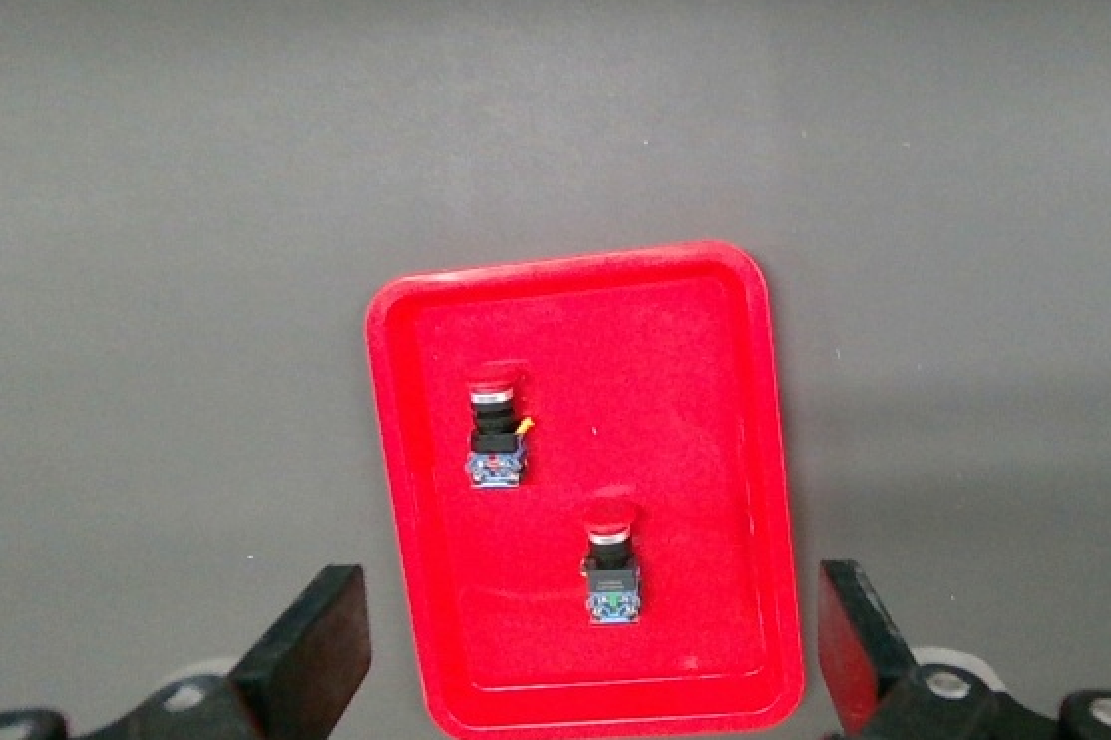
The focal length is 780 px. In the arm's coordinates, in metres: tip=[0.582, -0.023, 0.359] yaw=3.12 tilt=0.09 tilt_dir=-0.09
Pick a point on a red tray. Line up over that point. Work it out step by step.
Red tray: pixel (641, 352)
Going straight down, the gripper lands at: (679, 369)
Error right in the picture ~ -0.025 m
Error up in the picture ~ 0.012 m
Picture right, in the arm's axes = (cos(yaw), sin(yaw)) = (cos(3.12), sin(3.12)) = (-1.000, 0.022)
Picture up, in the arm's axes = (-sin(yaw), cos(yaw)) = (-0.022, -1.000)
Move = error right * picture right + error up * picture up = -0.025 * (-1.000, 0.022) + 0.012 * (-0.022, -1.000) = (0.025, -0.013) m
New position = tip + move = (0.582, -0.023) + (0.025, -0.013) = (0.607, -0.036) m
Distance to move = sqrt(0.025**2 + (-0.013)**2) = 0.028 m
Already lined up (within 0.02 m)? 0.028 >= 0.02, so no
